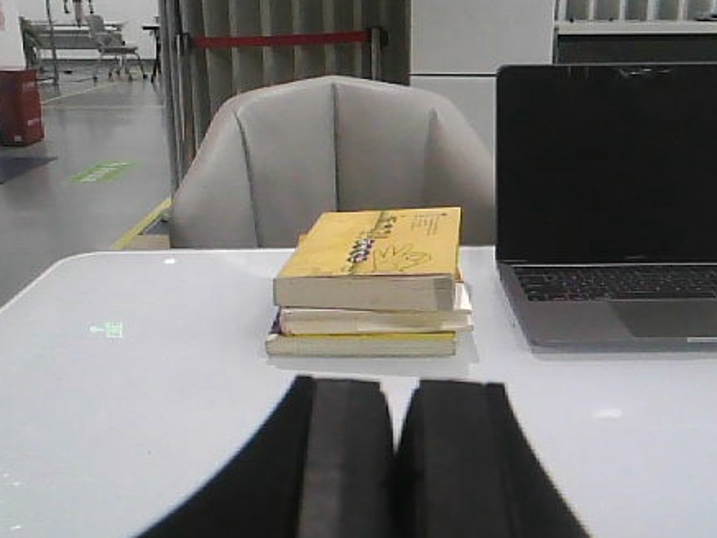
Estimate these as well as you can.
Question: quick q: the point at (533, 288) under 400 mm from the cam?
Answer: Nope.

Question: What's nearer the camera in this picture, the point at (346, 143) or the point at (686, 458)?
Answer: point at (686, 458)

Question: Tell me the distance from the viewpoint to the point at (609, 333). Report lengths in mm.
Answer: 662

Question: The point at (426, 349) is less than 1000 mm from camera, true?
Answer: Yep.

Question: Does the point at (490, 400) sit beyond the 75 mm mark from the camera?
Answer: Yep.

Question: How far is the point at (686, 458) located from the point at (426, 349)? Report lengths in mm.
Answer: 218

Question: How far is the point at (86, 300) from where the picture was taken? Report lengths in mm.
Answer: 802

